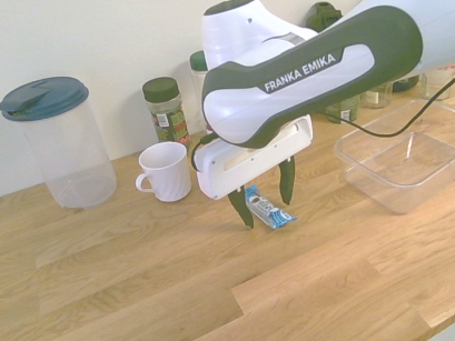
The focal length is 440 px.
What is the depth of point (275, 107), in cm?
41.9
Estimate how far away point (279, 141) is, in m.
0.66
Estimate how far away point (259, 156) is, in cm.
64.5
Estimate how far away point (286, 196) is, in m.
0.75
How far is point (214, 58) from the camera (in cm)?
54.0
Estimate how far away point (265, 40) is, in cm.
51.4
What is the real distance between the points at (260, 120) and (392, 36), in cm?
15.7
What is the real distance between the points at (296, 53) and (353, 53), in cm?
5.4
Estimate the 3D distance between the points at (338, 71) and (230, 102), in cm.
12.3
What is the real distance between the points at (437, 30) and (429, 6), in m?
0.02
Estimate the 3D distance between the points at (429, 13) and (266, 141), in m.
0.20
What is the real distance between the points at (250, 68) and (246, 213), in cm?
31.1
